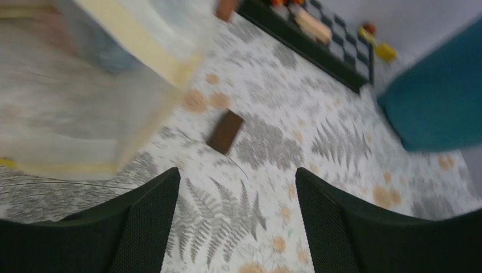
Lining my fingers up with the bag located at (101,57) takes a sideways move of 16.1cm left.
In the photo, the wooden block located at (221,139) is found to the left of the gripper.
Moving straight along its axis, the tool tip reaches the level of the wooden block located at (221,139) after 12.2cm.
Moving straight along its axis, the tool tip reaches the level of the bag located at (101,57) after 17.1cm.
